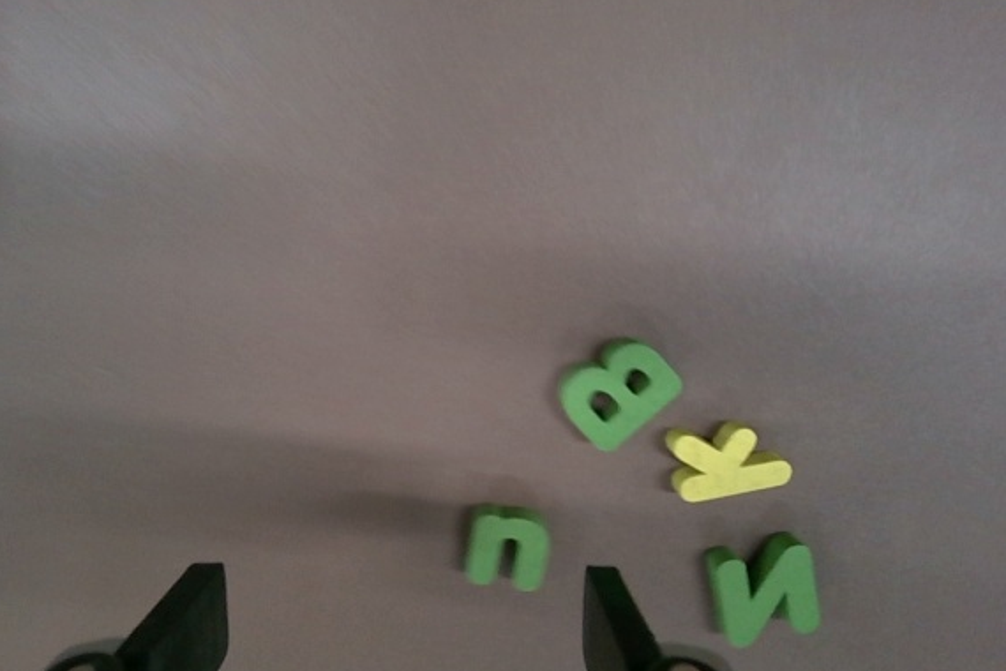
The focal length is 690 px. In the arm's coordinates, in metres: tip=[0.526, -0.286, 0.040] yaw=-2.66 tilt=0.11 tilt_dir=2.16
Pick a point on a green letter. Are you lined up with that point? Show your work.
Green letter: pixel (498, 525)
Where the gripper would land: (411, 519)
Error right in the image ≈ 0.026 m
Error up in the image ≈ 0.001 m
Image right, in the arm's axes = (cos(yaw), sin(yaw)) = (cos(-2.66), sin(-2.66)) = (-0.886, -0.463)
Image up, in the arm's axes = (-sin(yaw), cos(yaw)) = (0.463, -0.886)
Move = error right * image right + error up * image up = 0.026 * (-0.886, -0.463) + 0.001 * (0.463, -0.886) = (-0.023, -0.013) m
New position = tip + move = (0.526, -0.286) + (-0.023, -0.013) = (0.503, -0.299) m
Length of the move = sqrt((-0.023)^2 + (-0.013)^2) = 0.026 m
Lined up (within 0.02 m)? 0.026 >= 0.02, so no
